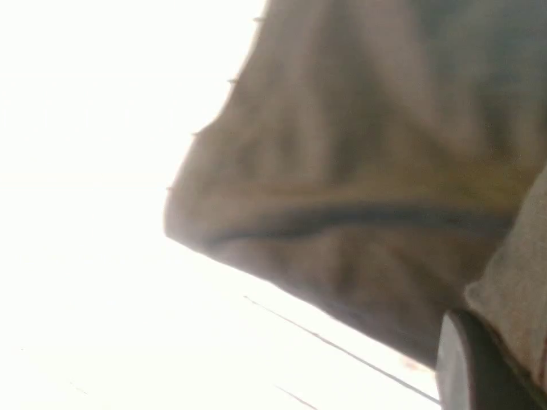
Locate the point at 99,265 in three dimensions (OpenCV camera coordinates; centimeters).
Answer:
(-11.2, 4.0, 34.4)

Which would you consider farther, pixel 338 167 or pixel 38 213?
pixel 38 213

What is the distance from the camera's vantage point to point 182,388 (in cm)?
32.0

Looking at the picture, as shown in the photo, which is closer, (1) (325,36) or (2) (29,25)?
(1) (325,36)

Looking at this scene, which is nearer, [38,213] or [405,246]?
[405,246]

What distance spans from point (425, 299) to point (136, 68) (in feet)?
0.727

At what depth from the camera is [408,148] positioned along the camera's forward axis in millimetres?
257

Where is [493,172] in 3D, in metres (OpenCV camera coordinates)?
(0.104, -0.015, 0.240)

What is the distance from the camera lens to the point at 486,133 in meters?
0.244

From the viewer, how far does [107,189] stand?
0.340 meters

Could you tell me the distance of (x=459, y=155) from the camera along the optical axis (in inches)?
9.75

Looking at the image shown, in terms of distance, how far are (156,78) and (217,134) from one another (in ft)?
0.189

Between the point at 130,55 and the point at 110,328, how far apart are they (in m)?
0.174

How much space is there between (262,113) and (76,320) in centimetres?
18.8

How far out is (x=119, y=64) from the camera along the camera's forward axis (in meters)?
0.335

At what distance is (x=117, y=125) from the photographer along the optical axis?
336 millimetres

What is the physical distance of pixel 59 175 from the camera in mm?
355

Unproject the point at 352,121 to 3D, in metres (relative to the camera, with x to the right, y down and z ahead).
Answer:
(0.042, -0.044, 0.269)

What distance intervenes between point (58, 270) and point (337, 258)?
19.9cm

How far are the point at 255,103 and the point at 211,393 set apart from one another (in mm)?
173

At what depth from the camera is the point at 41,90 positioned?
1.181 feet
